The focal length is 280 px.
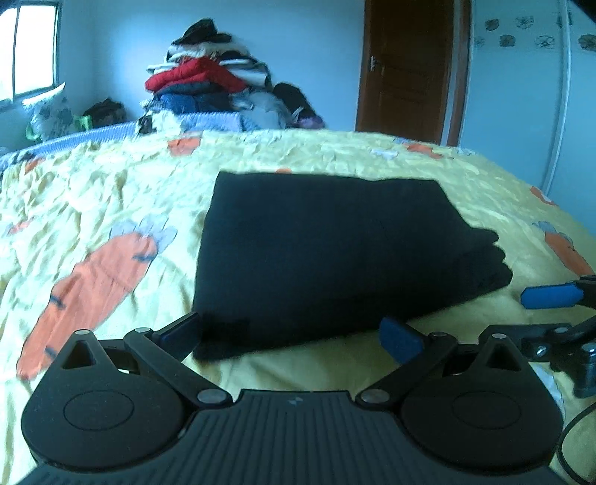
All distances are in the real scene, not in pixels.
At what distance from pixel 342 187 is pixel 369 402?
25.3 centimetres

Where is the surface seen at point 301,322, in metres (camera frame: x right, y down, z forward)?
(0.004, 0.043, 0.162)

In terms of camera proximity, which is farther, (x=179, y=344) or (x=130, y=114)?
(x=130, y=114)

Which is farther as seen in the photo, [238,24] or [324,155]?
[238,24]

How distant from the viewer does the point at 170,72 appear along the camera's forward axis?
4.882 feet

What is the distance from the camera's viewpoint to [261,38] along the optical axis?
6.185ft

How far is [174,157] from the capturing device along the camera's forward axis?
483 mm

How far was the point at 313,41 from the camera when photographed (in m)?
1.913

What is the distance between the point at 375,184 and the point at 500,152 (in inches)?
45.17

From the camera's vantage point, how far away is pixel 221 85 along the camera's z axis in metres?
1.591

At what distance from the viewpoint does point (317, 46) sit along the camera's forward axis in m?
1.933

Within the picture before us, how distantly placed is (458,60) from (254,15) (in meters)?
1.726

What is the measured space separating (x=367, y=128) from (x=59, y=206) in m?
2.476

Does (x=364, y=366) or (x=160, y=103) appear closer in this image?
(x=364, y=366)

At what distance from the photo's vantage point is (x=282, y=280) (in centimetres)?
18.2

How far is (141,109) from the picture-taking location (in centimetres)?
218.0

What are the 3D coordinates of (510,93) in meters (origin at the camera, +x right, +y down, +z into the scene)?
(0.961, -0.696, 0.808)

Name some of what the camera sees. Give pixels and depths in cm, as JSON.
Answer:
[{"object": "yellow carrot-print bedcover", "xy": [112, 194], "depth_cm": 33.8}, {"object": "brown door", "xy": [410, 67], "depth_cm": 195.9}]
